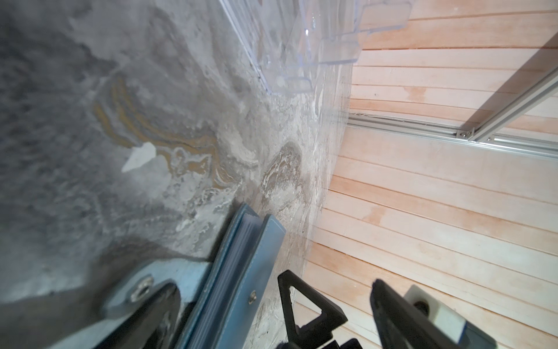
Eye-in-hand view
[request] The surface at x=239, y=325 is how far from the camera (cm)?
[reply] 13.1 centimetres
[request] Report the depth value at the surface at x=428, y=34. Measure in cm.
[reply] 40.5 centimetres
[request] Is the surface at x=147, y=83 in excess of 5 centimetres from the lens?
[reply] yes
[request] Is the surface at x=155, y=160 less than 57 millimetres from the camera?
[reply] no
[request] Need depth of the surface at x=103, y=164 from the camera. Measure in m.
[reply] 0.060 metres
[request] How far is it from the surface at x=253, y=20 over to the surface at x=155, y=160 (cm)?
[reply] 8.5 centimetres
